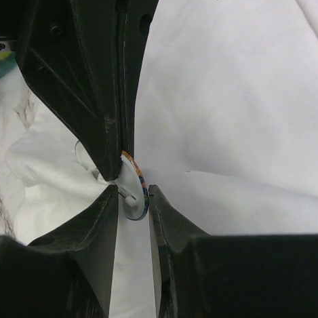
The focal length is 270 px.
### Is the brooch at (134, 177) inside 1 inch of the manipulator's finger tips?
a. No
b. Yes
b. Yes

